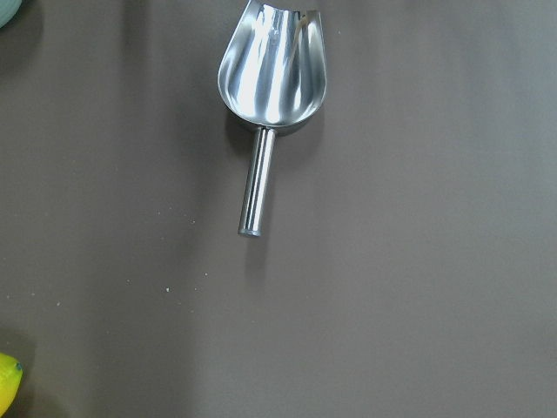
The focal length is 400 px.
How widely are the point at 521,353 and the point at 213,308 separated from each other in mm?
289

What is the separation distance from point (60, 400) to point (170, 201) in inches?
7.75

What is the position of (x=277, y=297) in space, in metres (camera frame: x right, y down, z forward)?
(-0.002, 0.082, 0.370)

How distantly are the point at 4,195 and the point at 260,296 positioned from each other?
253 millimetres

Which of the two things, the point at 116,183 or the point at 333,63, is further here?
the point at 333,63

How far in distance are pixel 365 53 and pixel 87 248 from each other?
12.86 inches

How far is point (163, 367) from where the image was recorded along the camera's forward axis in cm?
35.7

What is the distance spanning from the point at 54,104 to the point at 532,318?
496mm

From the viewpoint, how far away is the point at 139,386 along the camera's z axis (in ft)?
1.16

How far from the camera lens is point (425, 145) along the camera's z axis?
15.55 inches

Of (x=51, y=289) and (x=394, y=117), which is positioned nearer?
(x=51, y=289)

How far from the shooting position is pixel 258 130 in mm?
346

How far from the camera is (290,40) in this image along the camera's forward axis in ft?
1.26

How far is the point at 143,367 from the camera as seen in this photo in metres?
0.36

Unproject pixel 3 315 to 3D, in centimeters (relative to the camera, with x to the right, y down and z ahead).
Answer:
(-24.5, 9.6, 35.6)

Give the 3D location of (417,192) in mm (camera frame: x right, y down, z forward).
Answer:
(133, -15, 389)

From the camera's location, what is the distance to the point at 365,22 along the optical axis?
16.12 inches

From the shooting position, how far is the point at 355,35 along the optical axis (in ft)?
1.33

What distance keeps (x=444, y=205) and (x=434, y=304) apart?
0.09 metres

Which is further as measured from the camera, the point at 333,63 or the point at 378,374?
the point at 333,63

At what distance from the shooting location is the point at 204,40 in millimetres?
399
